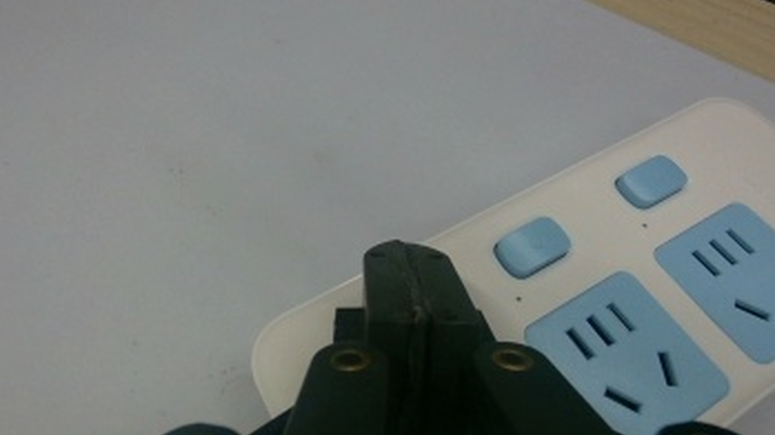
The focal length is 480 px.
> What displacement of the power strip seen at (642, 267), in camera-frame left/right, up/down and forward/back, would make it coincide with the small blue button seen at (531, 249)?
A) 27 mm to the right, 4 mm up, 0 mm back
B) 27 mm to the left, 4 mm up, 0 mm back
B
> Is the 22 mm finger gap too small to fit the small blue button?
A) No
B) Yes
A
